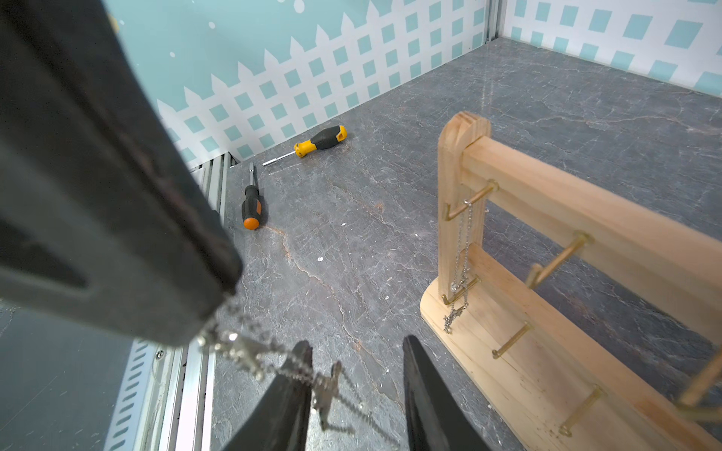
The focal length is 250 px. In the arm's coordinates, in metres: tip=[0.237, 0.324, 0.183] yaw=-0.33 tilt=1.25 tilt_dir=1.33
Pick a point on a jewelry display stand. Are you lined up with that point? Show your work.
Jewelry display stand: pixel (547, 218)
Spot straight below the gripper: (408, 429)
Gap right in the image: about 0.084 m
Gap up in the image: about 0.045 m
Image right, in the arm's axes = (cos(yaw), sin(yaw)) = (cos(-0.33), sin(-0.33)) = (0.946, -0.324)
Image up, in the arm's axes = (-sin(yaw), cos(yaw)) = (0.324, 0.946)
Move = gap right * image right + gap up * image up = 0.084 * (0.946, -0.324) + 0.045 * (0.324, 0.946) = (0.094, 0.015) m
New position = tip + move = (0.237, 0.324) + (0.094, 0.015) = (0.331, 0.339) m
Length of the move = sqrt(0.094^2 + 0.015^2) = 0.095 m
Lined up (within 0.02 m)? 0.095 >= 0.02, so no
